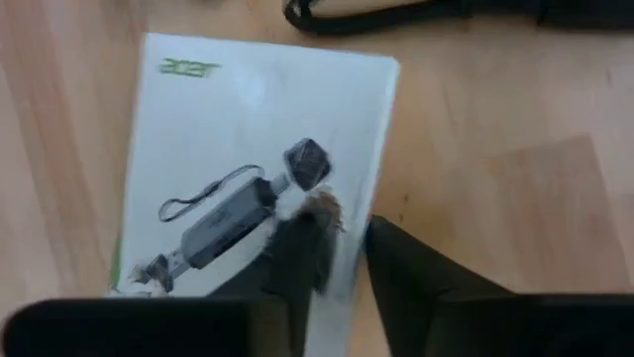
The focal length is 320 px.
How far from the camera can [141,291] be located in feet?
0.358

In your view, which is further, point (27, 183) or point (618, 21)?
point (27, 183)

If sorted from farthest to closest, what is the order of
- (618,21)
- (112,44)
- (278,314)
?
(112,44) → (618,21) → (278,314)

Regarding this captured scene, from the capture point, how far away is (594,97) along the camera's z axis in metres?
0.089

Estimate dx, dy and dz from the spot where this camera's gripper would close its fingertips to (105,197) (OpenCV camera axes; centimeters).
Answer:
(-9.1, -1.1, 1.4)

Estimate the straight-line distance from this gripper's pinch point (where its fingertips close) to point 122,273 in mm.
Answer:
78

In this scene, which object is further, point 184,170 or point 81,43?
point 81,43

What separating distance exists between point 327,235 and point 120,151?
8.5 centimetres

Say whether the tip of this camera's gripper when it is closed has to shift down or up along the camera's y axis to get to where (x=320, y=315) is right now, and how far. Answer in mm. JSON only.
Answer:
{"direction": "down", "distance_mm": 24}

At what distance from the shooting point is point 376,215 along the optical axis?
102mm

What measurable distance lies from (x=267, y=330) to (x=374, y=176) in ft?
0.187

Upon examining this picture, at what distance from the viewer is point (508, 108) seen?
93 mm

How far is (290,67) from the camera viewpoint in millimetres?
90

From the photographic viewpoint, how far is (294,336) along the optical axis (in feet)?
0.220

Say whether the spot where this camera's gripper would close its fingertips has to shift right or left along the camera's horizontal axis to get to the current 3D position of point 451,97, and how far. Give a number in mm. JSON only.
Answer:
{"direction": "right", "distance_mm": 30}

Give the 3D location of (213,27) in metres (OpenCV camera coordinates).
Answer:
(-0.035, -0.052, 0.111)

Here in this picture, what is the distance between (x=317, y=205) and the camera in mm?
93

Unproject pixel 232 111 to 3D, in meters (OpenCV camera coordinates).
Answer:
(-0.024, -0.019, 0.094)

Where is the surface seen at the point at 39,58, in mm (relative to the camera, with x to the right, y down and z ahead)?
(-109, -47, 126)

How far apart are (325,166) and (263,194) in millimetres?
20

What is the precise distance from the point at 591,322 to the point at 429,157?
0.221 feet

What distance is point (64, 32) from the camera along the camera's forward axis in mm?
123

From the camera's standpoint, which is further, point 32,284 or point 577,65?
point 32,284

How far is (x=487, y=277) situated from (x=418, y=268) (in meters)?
0.042

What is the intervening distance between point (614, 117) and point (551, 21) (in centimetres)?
3.2

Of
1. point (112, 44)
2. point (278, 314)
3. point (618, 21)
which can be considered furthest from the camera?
point (112, 44)

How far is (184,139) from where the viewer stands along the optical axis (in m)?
0.098
